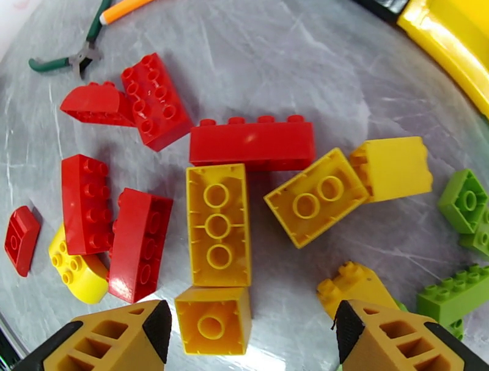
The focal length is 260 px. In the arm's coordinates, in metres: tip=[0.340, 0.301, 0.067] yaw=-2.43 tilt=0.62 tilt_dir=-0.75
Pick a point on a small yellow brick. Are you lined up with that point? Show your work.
Small yellow brick: at (214, 320)
Spot straight below the gripper: (263, 282)
Gap right in the picture ~ -0.022 m
Gap up in the picture ~ -0.012 m
Picture right, in the arm's axes = (cos(yaw), sin(yaw)) = (cos(-2.43), sin(-2.43)) = (-0.757, -0.653)
Picture up, in the arm's axes = (-sin(yaw), cos(yaw)) = (0.653, -0.757)
Move = gap right * picture right + gap up * picture up = -0.022 * (-0.757, -0.653) + (-0.012) * (0.653, -0.757) = (0.009, 0.023) m
Goal = tip + move = (0.340, 0.301) + (0.009, 0.023) = (0.349, 0.324) m
Length of the move = sqrt(0.009**2 + 0.023**2) = 0.025 m
Lined up (within 0.02 m)? 0.025 >= 0.02, so no
